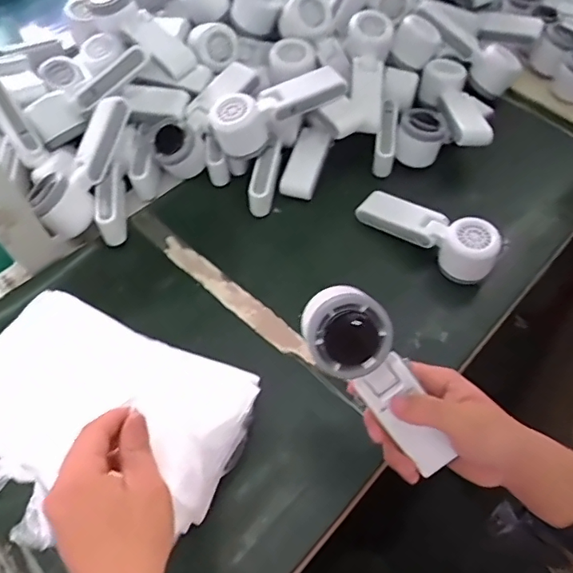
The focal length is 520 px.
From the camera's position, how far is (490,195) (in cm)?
69.7

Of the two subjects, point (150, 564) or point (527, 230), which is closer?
point (150, 564)

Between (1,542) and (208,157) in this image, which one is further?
(208,157)

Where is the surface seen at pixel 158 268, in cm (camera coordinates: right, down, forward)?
(-14.5, -2.0, 60.2)

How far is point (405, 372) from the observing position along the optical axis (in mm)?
375

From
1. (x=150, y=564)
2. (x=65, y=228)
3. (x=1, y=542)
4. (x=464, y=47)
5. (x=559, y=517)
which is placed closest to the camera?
(x=150, y=564)

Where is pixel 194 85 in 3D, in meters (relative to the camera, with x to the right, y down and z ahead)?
(-0.114, -0.251, 0.664)

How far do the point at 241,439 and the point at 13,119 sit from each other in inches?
18.22

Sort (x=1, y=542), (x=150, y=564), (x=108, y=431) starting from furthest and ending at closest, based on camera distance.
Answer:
(x=1, y=542) → (x=108, y=431) → (x=150, y=564)

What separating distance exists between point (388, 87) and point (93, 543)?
61.6 cm

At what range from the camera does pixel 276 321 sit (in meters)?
0.556

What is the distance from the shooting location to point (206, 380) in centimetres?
48.7

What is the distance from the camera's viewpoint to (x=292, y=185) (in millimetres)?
652

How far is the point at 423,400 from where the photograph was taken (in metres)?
0.363

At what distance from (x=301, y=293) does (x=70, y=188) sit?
29.6 centimetres

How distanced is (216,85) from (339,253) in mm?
256

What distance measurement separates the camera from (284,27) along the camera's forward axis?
69.5 cm

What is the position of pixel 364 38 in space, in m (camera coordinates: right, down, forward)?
(0.102, -0.319, 0.676)

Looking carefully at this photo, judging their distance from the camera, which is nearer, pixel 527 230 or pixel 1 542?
pixel 1 542

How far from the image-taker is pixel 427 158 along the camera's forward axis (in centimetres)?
66.8

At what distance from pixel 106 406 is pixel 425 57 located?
1.969 ft

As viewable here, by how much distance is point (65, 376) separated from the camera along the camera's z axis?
478 mm

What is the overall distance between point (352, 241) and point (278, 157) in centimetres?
14.1
